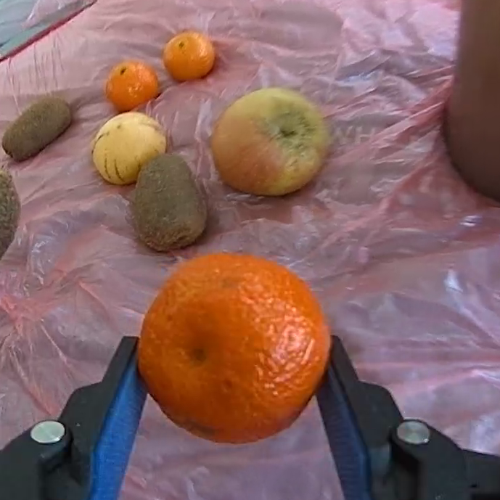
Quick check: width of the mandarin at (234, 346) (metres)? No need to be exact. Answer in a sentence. For the mandarin at (234, 346), the width is 0.04 metres.
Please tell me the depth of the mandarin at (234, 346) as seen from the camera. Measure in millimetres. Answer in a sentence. From the lens, the mandarin at (234, 346) is about 90 millimetres away.
